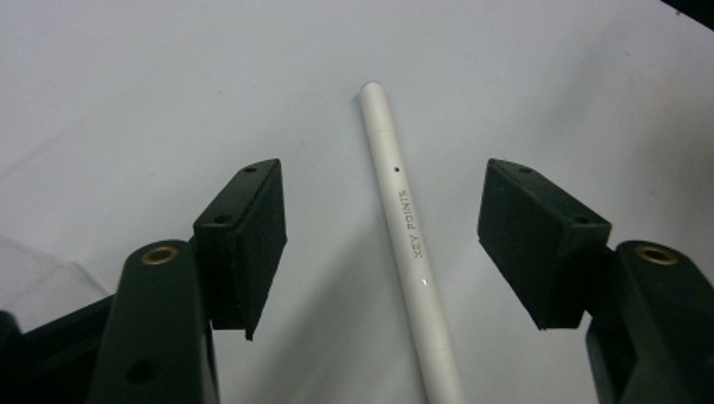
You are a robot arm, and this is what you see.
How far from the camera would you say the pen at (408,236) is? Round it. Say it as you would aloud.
six inches
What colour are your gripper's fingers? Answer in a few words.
Black
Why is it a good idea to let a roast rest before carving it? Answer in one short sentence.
Resting helps the meat hold on to its juices when it is cut.
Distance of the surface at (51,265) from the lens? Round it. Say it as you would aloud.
five inches
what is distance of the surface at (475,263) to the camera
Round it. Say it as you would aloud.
six inches
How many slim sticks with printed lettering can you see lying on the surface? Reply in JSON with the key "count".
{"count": 1}
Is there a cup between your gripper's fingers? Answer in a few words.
No, there isn't.
